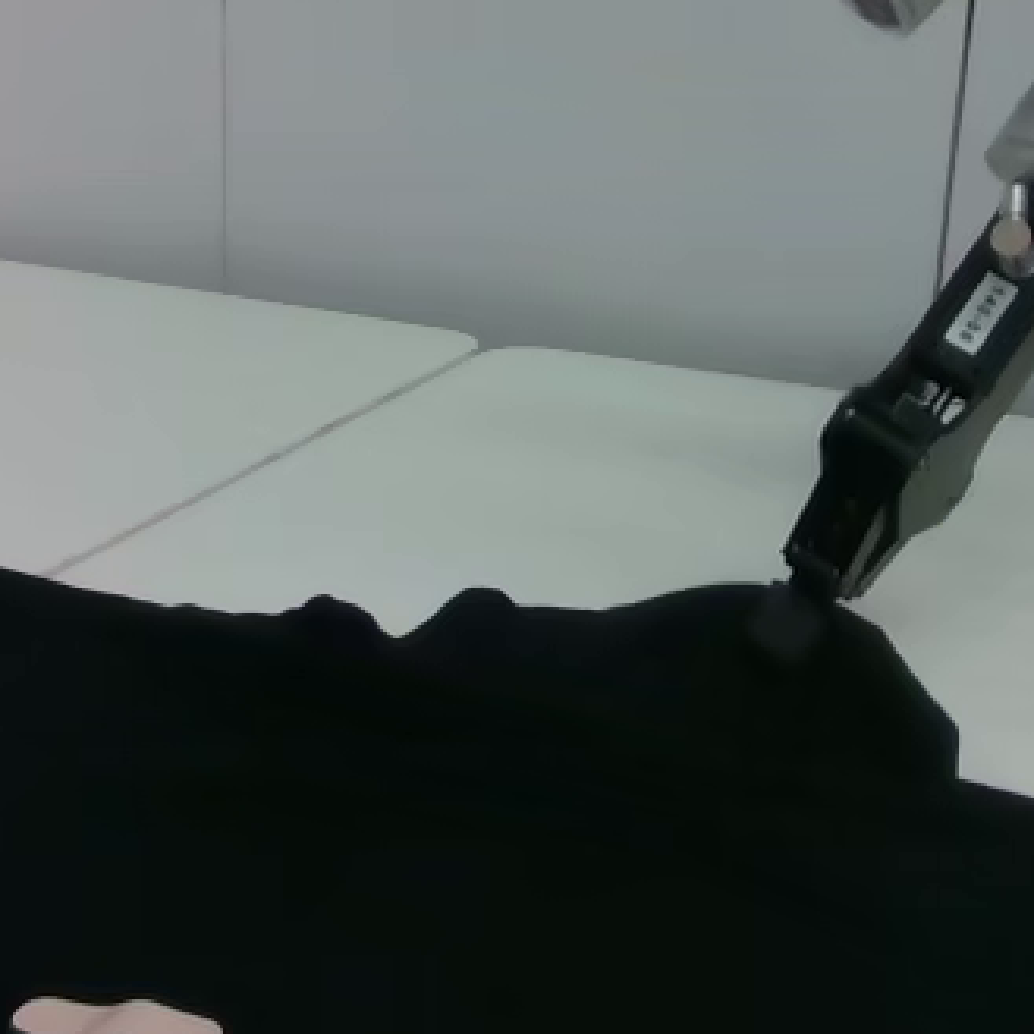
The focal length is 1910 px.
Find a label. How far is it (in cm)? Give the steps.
Position in the image: (991, 300)
Endpoints: (959, 347), (1003, 282)
Apparent size = sqrt((1003 - 959)**2 + (347 - 282)**2) = 78 px
Physical size ~ 2.0 cm
Depth = focal length * physical size / apparent size = 1910 * 2.0 / 78 = 49.0 cm
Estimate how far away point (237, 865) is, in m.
0.444
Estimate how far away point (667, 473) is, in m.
0.741
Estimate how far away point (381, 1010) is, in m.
0.391
